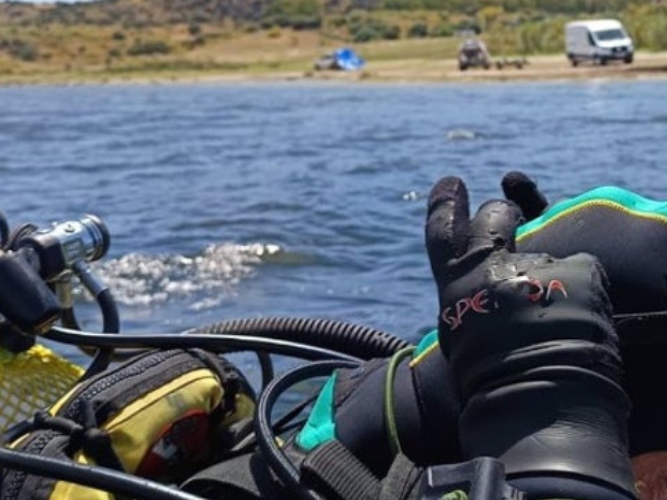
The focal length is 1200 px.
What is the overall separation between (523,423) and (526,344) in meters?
0.09

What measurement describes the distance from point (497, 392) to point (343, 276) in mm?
8440

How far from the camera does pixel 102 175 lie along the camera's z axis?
1740 cm

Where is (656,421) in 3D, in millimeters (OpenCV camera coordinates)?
(398, 212, 1468)

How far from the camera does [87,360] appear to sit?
842 centimetres

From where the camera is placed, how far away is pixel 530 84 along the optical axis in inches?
1327

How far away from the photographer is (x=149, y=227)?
1259cm

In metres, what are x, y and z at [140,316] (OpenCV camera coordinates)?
(-1.33, 0.46, 8.72)

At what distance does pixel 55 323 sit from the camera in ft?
7.31

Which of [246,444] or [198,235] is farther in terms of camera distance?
[198,235]

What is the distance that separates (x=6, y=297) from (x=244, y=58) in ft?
188

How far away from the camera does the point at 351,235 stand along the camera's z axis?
1162 centimetres

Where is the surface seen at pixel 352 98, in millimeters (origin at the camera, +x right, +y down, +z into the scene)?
(541, -4237, 33431)

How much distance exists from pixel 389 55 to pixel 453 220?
50.8 meters

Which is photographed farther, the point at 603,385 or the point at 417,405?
the point at 417,405

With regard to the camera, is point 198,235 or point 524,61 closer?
point 198,235

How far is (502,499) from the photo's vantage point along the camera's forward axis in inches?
46.9

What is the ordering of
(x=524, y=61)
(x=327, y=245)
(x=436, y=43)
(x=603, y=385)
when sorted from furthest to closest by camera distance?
(x=436, y=43), (x=524, y=61), (x=327, y=245), (x=603, y=385)

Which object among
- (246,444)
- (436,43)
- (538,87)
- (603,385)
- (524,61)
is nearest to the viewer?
(603,385)

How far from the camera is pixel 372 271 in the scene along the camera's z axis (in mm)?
9840

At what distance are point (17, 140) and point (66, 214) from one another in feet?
37.6

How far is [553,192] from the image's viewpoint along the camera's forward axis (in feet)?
44.2

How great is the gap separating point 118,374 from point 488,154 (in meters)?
16.1
